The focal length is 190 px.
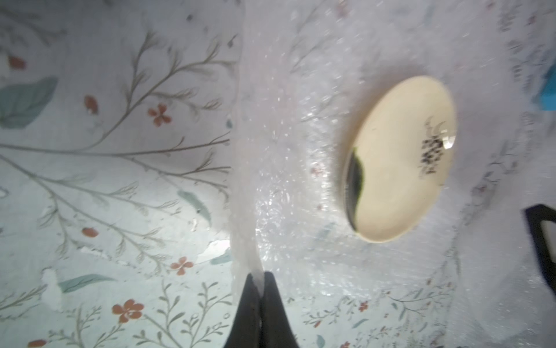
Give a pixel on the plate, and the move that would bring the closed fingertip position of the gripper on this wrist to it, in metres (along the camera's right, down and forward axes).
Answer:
(400, 160), offset (0.132, -0.062, 0.100)

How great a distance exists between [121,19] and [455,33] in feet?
0.86

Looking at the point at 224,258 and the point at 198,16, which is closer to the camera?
the point at 198,16

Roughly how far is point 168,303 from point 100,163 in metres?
0.11

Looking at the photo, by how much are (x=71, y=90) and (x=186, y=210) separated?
0.08 metres

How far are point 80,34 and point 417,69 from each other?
0.24m

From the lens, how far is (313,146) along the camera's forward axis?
0.15 metres

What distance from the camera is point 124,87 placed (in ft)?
0.34

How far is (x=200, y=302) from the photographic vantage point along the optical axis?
15.7cm

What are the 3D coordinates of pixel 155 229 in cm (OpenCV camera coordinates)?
(-7.5, 3.5, 12.9)

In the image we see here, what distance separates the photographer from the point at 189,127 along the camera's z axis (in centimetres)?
12.0

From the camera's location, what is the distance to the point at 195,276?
14.9 centimetres

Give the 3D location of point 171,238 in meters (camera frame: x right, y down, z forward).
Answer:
(-0.068, 0.043, 0.135)

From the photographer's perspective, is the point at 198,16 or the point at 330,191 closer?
the point at 198,16

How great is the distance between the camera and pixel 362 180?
18.4 cm

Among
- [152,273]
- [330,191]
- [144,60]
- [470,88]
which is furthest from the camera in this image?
[470,88]

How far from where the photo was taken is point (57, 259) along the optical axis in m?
0.11

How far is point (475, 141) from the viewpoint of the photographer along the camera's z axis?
23.4cm
